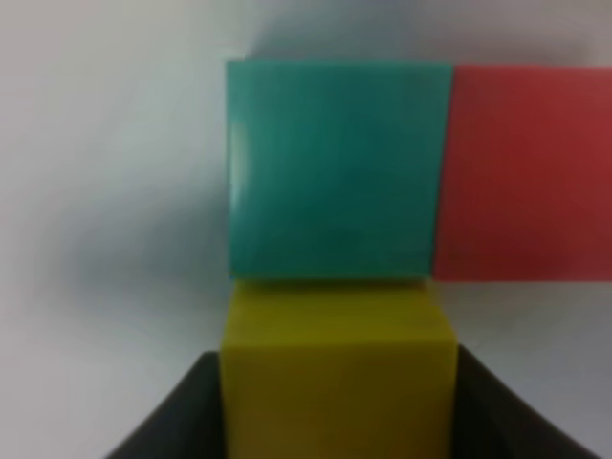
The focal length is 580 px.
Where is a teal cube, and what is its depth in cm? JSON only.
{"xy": [335, 172], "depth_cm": 11.2}
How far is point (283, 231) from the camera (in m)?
0.114
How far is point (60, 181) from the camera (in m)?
0.148
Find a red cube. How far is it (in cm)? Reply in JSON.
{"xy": [527, 172], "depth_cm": 11.4}
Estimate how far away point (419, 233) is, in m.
0.115
